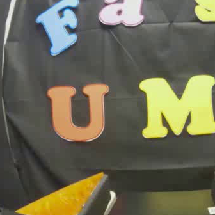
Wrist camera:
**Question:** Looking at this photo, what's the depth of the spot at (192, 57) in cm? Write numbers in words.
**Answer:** ninety-one centimetres

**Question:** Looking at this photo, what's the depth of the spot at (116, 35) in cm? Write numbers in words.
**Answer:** one hundred two centimetres

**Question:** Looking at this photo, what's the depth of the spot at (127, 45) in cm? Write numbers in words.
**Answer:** one hundred centimetres

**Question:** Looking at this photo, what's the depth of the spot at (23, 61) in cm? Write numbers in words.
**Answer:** one hundred twelve centimetres

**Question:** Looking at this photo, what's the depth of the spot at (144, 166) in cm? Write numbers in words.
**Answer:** ninety-one centimetres

